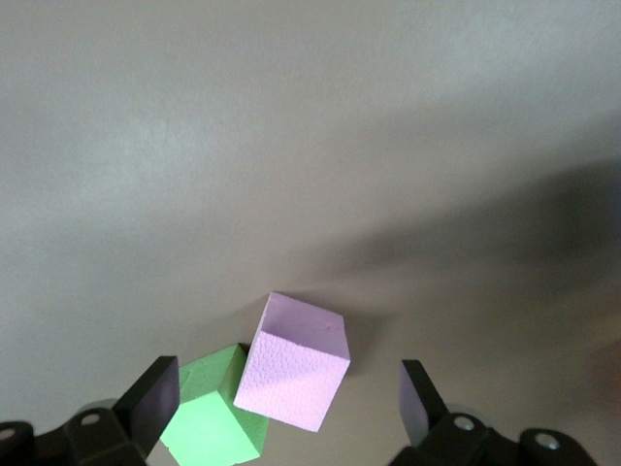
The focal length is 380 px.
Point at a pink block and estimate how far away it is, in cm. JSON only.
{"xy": [293, 364], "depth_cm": 23.5}
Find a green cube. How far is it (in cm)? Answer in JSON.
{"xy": [215, 414], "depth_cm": 25.2}
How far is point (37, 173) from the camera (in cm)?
27.4
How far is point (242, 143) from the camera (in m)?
0.264
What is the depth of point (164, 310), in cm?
30.0
